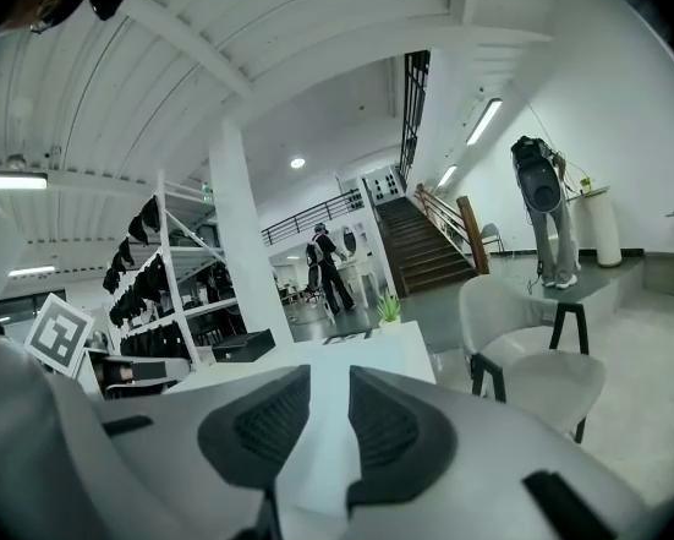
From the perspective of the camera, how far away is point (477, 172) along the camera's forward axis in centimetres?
340.6

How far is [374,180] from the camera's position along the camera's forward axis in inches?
279.33

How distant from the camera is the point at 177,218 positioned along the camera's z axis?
1.36 metres

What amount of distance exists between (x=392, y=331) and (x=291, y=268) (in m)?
7.07

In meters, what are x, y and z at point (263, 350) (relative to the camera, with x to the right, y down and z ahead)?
(-0.290, 0.320, 0.662)

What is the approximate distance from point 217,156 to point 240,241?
878 millimetres

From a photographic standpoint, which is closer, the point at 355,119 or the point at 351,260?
the point at 351,260

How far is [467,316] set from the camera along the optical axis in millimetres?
639

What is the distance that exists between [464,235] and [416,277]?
1.22m

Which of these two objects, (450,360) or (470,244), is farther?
(470,244)

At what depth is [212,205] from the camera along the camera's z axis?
142.3cm

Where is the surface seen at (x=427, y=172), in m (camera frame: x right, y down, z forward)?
(2.358, -2.551, 4.254)

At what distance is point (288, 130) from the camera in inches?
210.13

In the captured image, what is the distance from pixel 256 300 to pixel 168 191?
1.06 metres

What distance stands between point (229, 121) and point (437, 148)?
12.510 ft

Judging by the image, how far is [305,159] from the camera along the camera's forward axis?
22.016 feet

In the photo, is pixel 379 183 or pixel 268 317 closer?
pixel 268 317

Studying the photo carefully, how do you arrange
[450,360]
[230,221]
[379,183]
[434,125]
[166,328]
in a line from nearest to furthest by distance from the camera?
[166,328] → [450,360] → [230,221] → [434,125] → [379,183]

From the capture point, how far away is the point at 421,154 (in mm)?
3593

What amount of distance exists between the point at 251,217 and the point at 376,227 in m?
2.14

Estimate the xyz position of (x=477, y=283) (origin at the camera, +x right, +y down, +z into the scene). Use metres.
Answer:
(0.626, 0.056, 0.712)

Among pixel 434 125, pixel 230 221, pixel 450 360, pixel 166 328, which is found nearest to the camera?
pixel 166 328

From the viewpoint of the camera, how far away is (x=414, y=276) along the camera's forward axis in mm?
3368
